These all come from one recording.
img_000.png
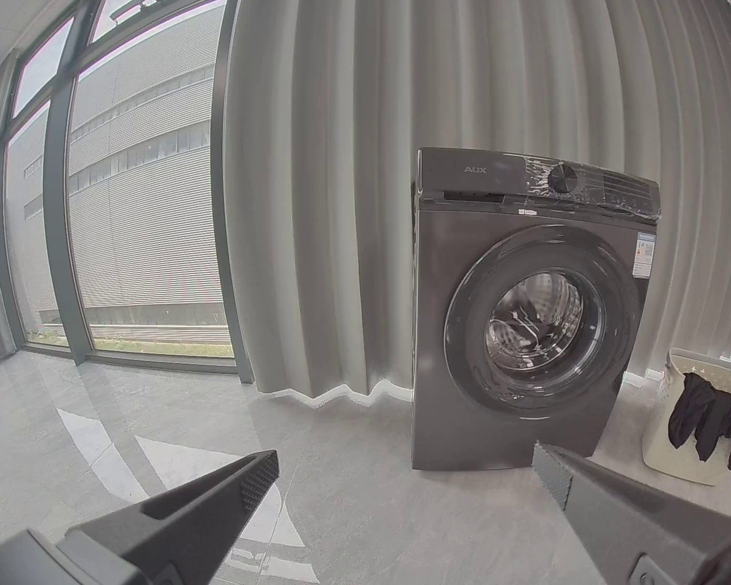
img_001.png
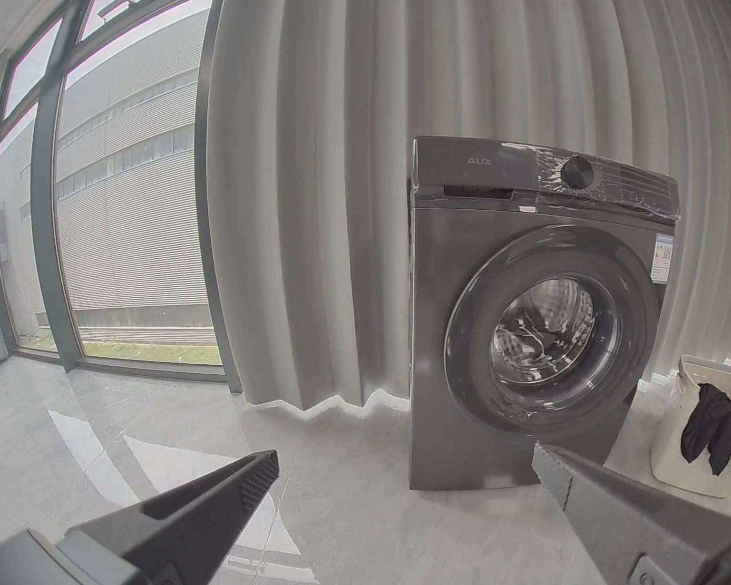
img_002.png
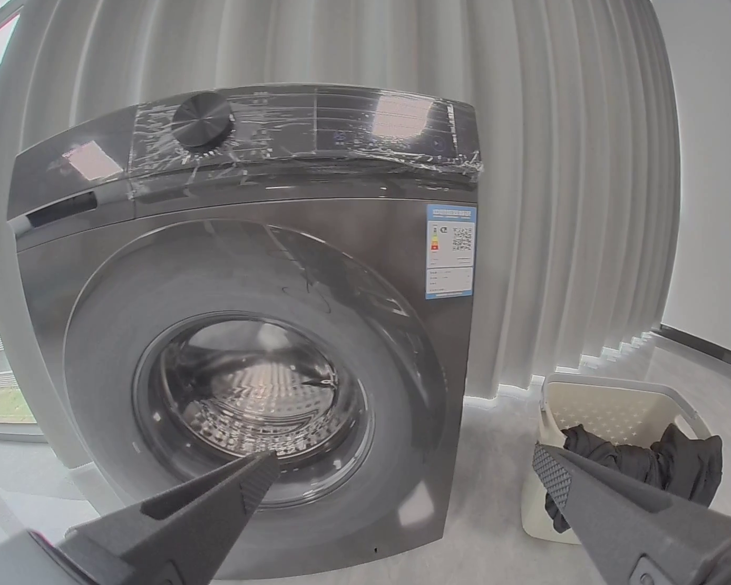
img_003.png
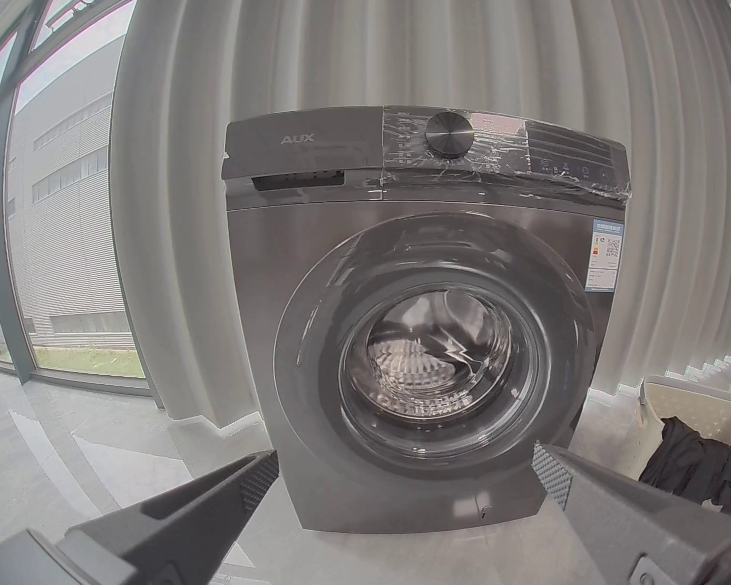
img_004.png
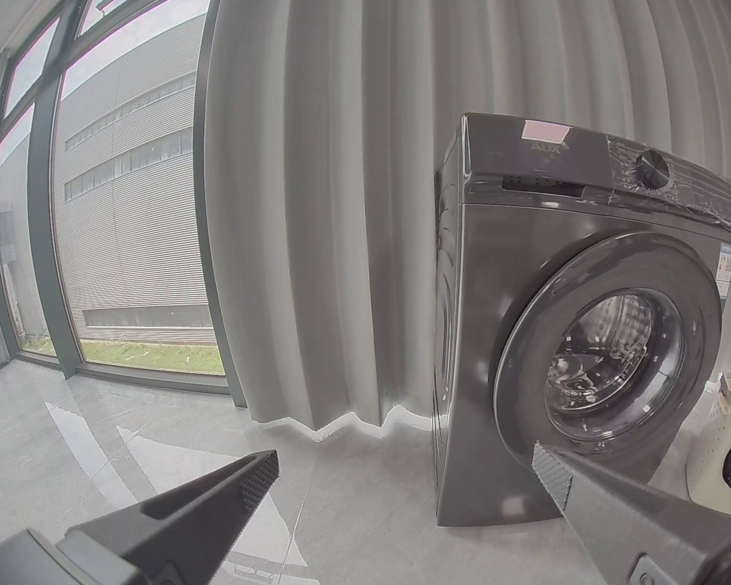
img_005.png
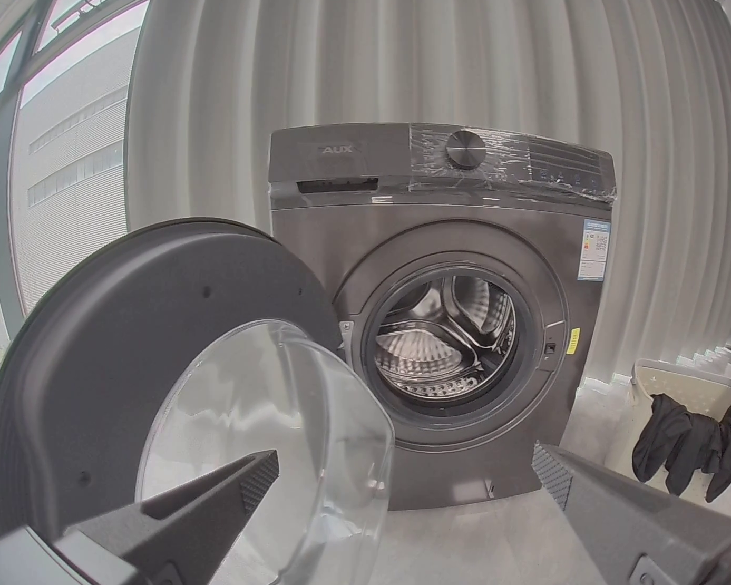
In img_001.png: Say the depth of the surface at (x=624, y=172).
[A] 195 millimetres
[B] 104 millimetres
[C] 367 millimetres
C
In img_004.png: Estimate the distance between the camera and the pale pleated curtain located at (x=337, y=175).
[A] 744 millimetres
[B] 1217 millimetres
A
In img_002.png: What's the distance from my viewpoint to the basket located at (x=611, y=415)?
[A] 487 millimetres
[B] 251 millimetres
A
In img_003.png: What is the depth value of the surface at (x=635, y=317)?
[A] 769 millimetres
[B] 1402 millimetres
A
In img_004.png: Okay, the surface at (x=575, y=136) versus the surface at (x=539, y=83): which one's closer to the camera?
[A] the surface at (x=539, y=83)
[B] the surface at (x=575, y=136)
B
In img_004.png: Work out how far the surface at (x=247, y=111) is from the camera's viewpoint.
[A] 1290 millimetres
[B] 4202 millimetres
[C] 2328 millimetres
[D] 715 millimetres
D
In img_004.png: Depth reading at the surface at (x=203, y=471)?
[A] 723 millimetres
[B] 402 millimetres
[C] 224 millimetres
A
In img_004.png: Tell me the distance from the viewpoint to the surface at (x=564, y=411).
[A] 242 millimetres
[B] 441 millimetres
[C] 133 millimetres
B
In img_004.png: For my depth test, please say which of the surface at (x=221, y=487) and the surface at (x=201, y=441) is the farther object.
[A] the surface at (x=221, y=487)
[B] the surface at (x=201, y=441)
B
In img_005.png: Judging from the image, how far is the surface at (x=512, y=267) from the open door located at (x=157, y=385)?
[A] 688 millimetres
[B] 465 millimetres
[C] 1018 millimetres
B
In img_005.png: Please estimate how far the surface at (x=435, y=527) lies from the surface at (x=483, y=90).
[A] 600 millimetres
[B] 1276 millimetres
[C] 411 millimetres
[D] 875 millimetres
B
